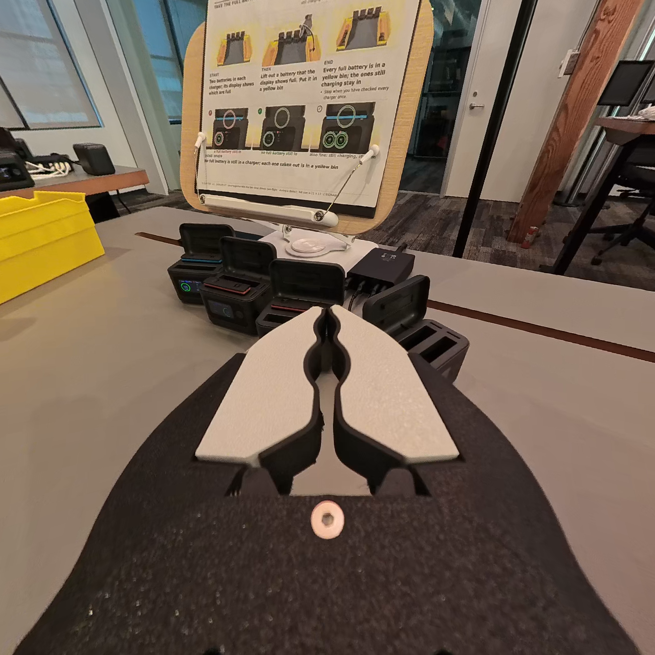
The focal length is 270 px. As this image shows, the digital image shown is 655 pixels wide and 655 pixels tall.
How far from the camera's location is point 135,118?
331.3 cm

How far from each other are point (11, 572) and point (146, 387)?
0.134m

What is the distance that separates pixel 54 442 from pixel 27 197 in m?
0.610

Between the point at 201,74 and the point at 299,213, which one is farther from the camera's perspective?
the point at 201,74

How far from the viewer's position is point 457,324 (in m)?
0.328

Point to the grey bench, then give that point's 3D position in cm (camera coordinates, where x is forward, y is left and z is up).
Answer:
(106, 354), at (29.9, 24.0, -2.9)

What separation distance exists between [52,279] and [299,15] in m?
0.506

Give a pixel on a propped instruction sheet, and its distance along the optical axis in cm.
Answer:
(294, 102), 33.0 cm

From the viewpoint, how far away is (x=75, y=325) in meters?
0.340

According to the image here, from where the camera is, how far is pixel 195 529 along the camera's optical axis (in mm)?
48

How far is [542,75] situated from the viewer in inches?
100.57

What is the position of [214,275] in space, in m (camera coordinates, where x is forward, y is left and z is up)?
(0.338, 0.139, 0.064)

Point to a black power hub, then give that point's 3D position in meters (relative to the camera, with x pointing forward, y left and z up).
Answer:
[382,264], at (0.403, -0.081, 0.093)

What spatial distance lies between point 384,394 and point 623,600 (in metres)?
0.195

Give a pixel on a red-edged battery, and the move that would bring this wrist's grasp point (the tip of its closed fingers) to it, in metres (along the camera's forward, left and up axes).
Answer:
[227, 285], offset (0.158, 0.111, 0.038)

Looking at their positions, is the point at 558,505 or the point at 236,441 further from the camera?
the point at 558,505

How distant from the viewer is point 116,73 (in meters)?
3.078

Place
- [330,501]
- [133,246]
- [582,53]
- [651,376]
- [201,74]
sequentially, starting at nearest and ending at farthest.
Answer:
[330,501], [651,376], [201,74], [133,246], [582,53]

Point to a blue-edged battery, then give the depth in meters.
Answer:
[198,260], 0.357 meters

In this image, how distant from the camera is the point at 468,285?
401 mm

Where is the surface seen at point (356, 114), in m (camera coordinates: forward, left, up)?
(0.303, -0.032, 0.235)

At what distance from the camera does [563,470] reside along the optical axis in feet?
0.638
